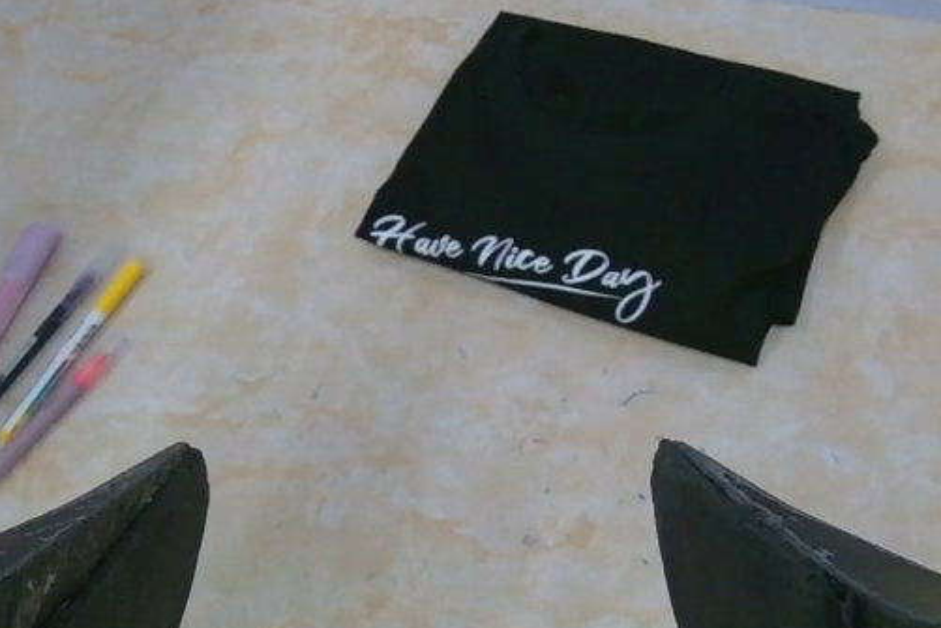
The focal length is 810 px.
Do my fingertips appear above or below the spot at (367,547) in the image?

above

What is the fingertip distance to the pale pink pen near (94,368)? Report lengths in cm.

42.6

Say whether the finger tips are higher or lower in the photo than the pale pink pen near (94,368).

lower

